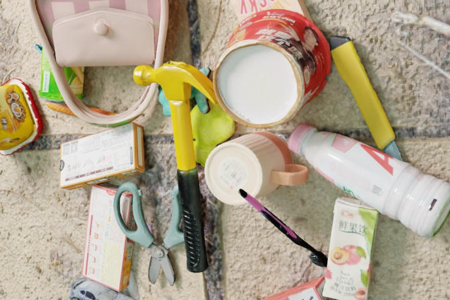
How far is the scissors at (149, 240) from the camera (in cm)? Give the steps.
Edges: (136, 185), (149, 281)
True span across the line of sight ~ 14.4 cm
Apparent span = sqrt((149 - 136)**2 + (281 - 185)**2) = 97 px
Focal length ~ 560 px
Distance from the camera = focal length * true span / apparent span = 560 * 14.4 / 97 = 83.1 cm
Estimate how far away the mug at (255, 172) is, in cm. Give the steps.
Edges: (206, 182), (291, 153)
True span across the line of sight ~ 11.5 cm
Apparent span = sqrt((291 - 206)**2 + (182 - 153)**2) = 90 px
Distance from the camera = focal length * true span / apparent span = 560 * 11.5 / 90 = 71.6 cm
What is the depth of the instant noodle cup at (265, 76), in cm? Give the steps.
Edges: (270, 9), (270, 127)
True span across the line of sight ~ 14.4 cm
Apparent span = 127 - 9 = 118 px
Distance from the camera = focal length * true span / apparent span = 560 * 14.4 / 118 = 68.3 cm
